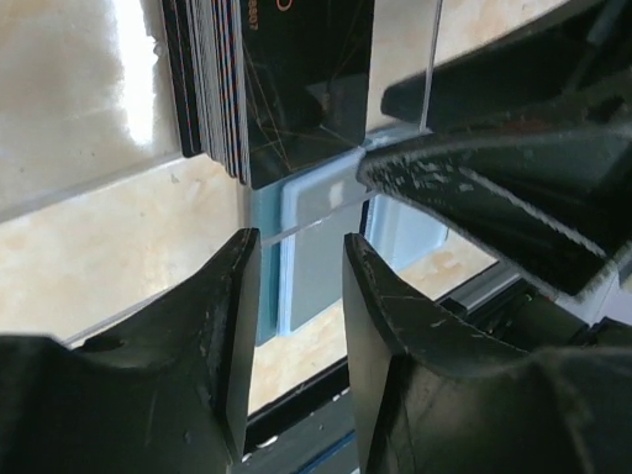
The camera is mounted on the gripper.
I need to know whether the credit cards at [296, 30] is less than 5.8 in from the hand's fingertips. Yep.
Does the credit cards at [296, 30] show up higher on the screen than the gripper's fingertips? Yep.
